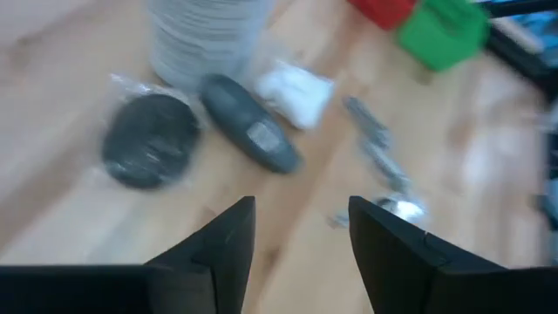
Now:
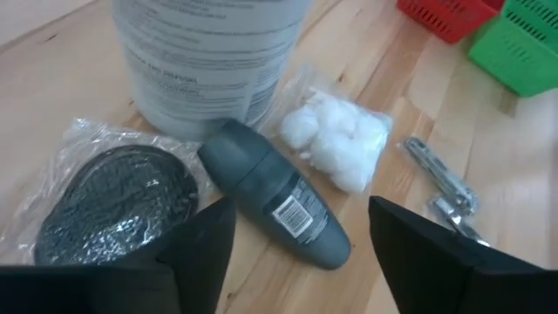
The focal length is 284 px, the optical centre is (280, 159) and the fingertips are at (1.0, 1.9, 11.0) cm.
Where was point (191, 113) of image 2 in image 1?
[196, 70]
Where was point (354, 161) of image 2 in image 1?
[305, 108]
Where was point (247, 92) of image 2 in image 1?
[234, 57]
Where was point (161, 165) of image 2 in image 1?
[174, 108]
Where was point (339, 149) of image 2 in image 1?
[295, 100]
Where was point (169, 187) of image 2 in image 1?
[181, 122]
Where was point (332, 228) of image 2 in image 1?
[288, 147]
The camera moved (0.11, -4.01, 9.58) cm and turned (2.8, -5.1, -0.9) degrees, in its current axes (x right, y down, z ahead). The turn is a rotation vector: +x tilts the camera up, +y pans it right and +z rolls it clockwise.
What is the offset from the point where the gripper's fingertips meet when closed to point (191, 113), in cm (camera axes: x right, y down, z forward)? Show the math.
In image 1: (196, 70)
Lens distortion: small
With the camera's turn undone = (196, 70) rotated by (-2.8, 5.1, 0.9) degrees = (225, 86)
Parallax in x = 225 - 191 = 34 px
Pixels from centre = 225 - 280 = -55 px
Depth = (focal length × move right - pixels from centre × move ahead) / parallax = (284 × 0.11 - (-55) × 9.58) / 34 = (31.24 - (-526.9)) / 34 = 558.14 / 34 = 16.4 cm
Right of the camera = (x - centre x) × depth / focal length = (191 - 280) × 16.4 / 284 = -5.1 cm
Down from the camera = (y - centre y) × depth / focal length = (113 - 159) × 16.4 / 284 = -2.7 cm
Offset = (right, down, depth) - fingertips = (-5.1, -2.7, 16.4) - (1.0, 1.9, 11.0) = (-6.1, -4.6, 5.4) cm
Between the fingers? no
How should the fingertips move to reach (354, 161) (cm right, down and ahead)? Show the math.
In image 1: (305, 108)
Lens distortion: small
With the camera's turn undone = (305, 108) rotated by (-2.8, 5.1, 0.9) degrees = (331, 122)
Parallax in y = 122 - 161 = -39 px
Pixels from centre = 122 - 159 = -37 px
Depth = (focal length × move down - pixels from centre × move ahead) / parallax = (284 × (-4.01) - (-37) × 9.58) / (-39) = (-1138.84 - (-354.46)) / (-39) = -784.38 / (-39) = 20.1 cm
Right of the camera = (x - centre x) × depth / focal length = (354 - 280) × 20.1 / 284 = 5.2 cm
Down from the camera = (y - centre y) × depth / focal length = (161 - 159) × 20.1 / 284 = 0.1 cm
Offset = (right, down, depth) - fingertips = (5.2, 0.1, 20.1) - (1.0, 1.9, 11.0) = (4.2, -1.8, 9.1) cm
Between the fingers? no
